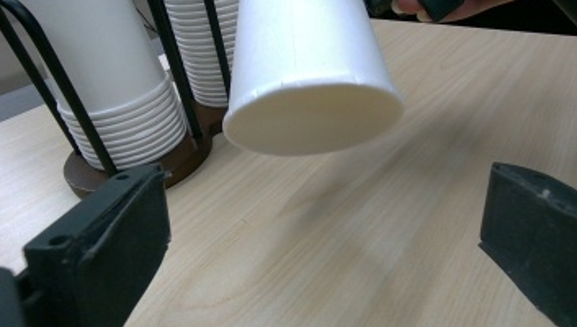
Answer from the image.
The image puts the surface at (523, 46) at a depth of 352 millimetres.
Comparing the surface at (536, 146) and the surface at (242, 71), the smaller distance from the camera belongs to the surface at (242, 71).
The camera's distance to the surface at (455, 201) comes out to 198 millimetres.
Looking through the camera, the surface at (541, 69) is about 309 millimetres away.
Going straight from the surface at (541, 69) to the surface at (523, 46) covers 57 millimetres.
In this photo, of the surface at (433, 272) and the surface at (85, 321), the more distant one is the surface at (433, 272).
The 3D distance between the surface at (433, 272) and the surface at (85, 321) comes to 149 millimetres.
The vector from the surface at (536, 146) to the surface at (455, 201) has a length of 81 millimetres.
